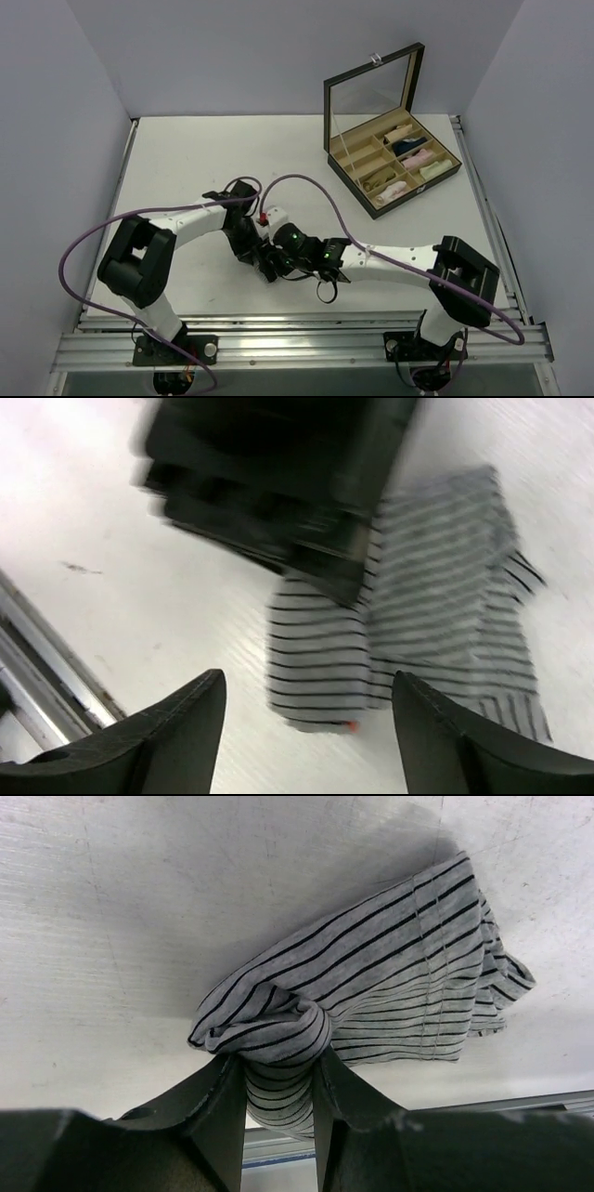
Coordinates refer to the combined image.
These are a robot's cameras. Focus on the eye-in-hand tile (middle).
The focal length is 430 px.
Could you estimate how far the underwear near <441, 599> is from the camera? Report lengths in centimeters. 19.7
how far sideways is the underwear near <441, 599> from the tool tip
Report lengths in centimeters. 6.4 right
